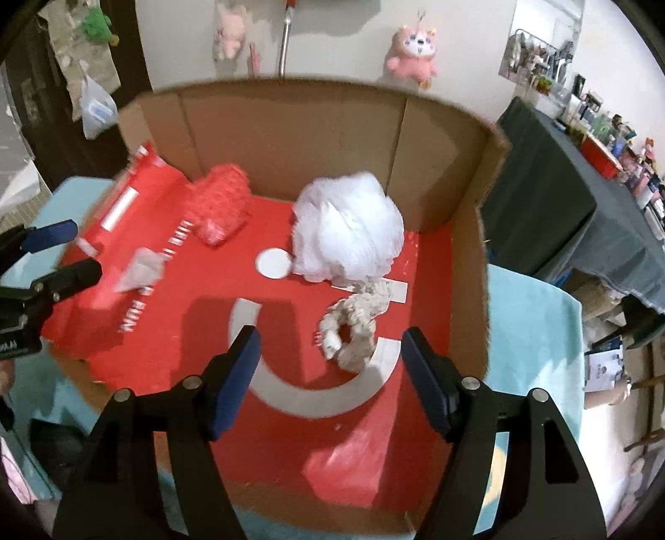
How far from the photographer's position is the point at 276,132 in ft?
0.656

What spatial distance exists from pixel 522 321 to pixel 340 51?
1.052 meters

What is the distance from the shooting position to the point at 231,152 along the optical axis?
229mm

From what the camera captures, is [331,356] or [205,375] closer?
[205,375]

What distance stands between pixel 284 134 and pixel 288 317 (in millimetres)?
156

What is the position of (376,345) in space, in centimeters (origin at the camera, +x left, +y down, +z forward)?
(-3.4, 5.9, 19.5)

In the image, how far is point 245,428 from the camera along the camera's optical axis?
0.153 metres

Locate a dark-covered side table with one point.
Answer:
(549, 198)

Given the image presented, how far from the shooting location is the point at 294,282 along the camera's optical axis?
8.69 inches

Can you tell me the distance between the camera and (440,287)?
0.203 m

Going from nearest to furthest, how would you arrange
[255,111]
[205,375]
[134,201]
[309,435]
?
[205,375] < [309,435] < [255,111] < [134,201]

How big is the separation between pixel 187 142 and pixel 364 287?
0.786 ft

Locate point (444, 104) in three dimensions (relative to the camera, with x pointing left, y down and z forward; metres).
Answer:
(-0.079, -0.116, 0.142)

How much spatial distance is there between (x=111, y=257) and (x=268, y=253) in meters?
0.178

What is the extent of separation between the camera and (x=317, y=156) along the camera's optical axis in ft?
0.698

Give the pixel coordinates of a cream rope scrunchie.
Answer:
(353, 328)

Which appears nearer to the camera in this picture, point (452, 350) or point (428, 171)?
point (452, 350)

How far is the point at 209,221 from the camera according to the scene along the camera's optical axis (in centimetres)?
20.8

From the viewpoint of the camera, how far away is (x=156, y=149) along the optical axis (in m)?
0.239
